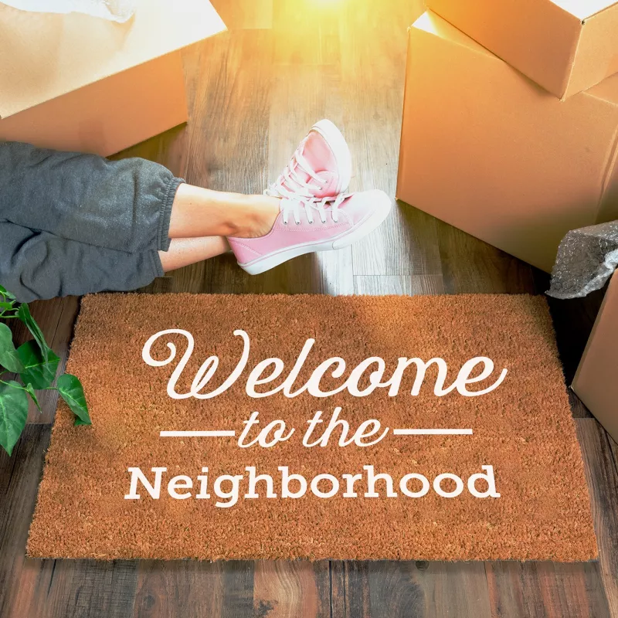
Of the pair the point at x=357, y=85 and the pink sneaker @ x=313, y=229, the one farther out is the point at x=357, y=85.
From the viewpoint of this photo, the brown coir doormat @ x=314, y=433 is 1.5 metres away.
Seen from the camera, the point at x=484, y=335 lies at a depth of 1.6 metres.
The point at x=334, y=378 is at a depth of 1.6 metres.
The direct distance between the brown coir doormat @ x=314, y=433 and the pink sneaker @ x=313, y=229 works out to 0.3 metres.
